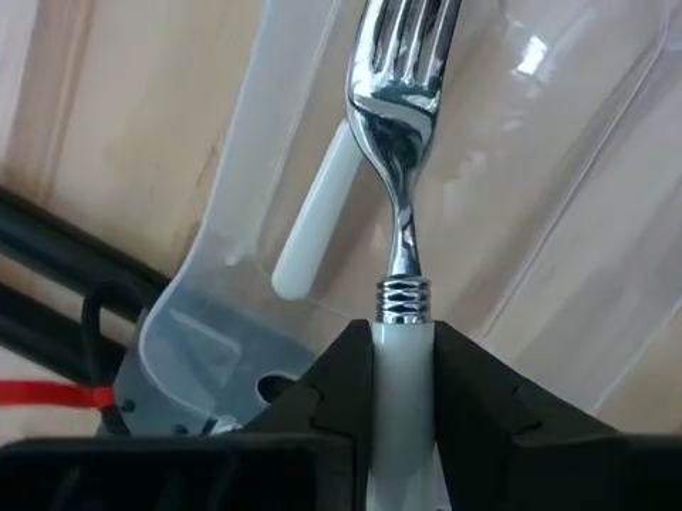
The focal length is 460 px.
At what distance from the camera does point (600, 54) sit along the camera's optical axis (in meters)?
0.171

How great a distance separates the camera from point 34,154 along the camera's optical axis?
0.221 m

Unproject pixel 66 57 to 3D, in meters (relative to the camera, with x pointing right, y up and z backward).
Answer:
(-0.119, 0.086, -0.202)

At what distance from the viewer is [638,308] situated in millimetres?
206

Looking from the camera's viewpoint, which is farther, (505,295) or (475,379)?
(505,295)

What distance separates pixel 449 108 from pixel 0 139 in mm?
208

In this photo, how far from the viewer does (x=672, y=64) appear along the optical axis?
0.169m

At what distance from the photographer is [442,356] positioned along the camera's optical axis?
8.4 cm

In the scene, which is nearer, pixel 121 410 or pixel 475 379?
pixel 475 379

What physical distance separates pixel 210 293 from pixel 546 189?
16.4 cm

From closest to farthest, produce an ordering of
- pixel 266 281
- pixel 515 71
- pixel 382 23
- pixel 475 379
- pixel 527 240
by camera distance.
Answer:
pixel 475 379 → pixel 382 23 → pixel 515 71 → pixel 527 240 → pixel 266 281

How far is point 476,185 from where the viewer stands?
196mm

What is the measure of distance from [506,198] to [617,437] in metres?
0.170

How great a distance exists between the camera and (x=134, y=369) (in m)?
0.202

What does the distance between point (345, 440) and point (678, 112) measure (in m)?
0.195

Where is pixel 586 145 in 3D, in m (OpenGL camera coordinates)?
(0.100, 0.045, -0.184)

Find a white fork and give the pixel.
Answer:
[398,169]

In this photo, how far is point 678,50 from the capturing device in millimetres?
167
